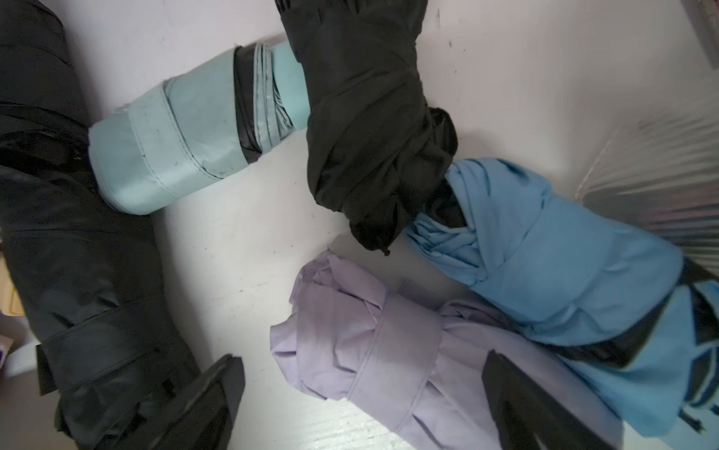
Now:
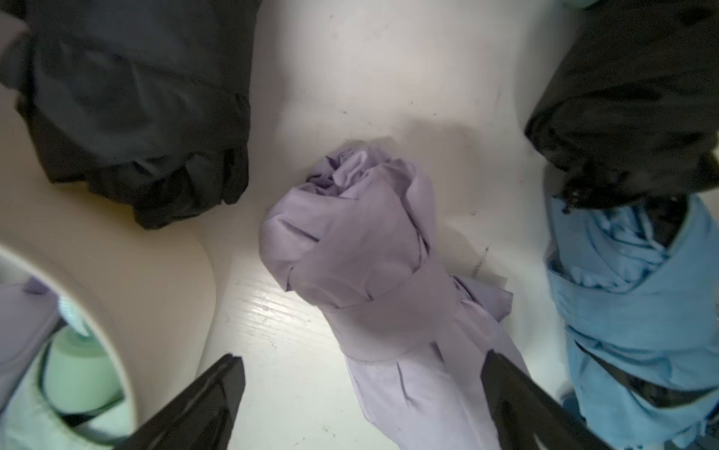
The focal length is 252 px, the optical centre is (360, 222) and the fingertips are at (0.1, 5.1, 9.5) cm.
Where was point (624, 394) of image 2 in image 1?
[591, 369]
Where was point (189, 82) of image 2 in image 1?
[121, 370]
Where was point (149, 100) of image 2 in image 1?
[103, 396]
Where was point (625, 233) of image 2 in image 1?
[433, 237]
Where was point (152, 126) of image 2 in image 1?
[108, 408]
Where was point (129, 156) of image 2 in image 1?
[102, 433]
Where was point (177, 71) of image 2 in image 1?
[111, 370]
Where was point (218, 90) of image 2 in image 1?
[139, 358]
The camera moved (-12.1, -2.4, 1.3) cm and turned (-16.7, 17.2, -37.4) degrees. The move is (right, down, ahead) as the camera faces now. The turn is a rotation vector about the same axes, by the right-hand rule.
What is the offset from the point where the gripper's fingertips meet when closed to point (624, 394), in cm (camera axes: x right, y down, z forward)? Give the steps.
Match in image 1: (591, 369)
Lens distortion: small
Corrected for the turn = (591, 369) rotated by (16.7, -17.2, 37.4) degrees = (387, 332)
Disparity in x = 387 - 624 = -237 px
Pixels from centre = 387 - 360 = 27 px
Depth = (focal length · move right - pixels from centre · move ahead) / disparity = (252 · (-12.1) - 27 · 1.3) / (-237) = (-3049.2 - 35.1) / (-237) = -3084.3 / (-237) = 13.0 cm
Right of the camera ≈ 13.7 cm
Down from the camera ≈ 8.3 cm
Offset = (right, down, depth) - fingertips = (13.7, 8.3, 13.0) - (0.1, 5.1, 9.5) = (13.6, 3.2, 3.5) cm
Would the fingertips close on that exact spot? no
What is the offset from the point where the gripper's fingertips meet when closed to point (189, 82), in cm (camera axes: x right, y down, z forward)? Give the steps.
Match in image 1: (121, 370)
Lens distortion: small
Corrected for the turn = (121, 370) rotated by (16.7, -17.2, 37.4) degrees = (-114, 61)
Disparity in x = -114 - 189 = -303 px
Pixels from centre = -114 - 360 = -474 px
Depth = (focal length · move right - pixels from centre · move ahead) / disparity = (252 · (-12.1) - (-474) · 1.3) / (-303) = (-3049.2 - (-616.2)) / (-303) = -2433 / (-303) = 8.0 cm
Right of the camera ≈ -5.5 cm
Down from the camera ≈ -4.2 cm
Offset = (right, down, depth) - fingertips = (-5.5, -4.2, 8.0) - (0.1, 5.1, 9.5) = (-5.6, -9.3, -1.5) cm
Would the fingertips close on that exact spot? no
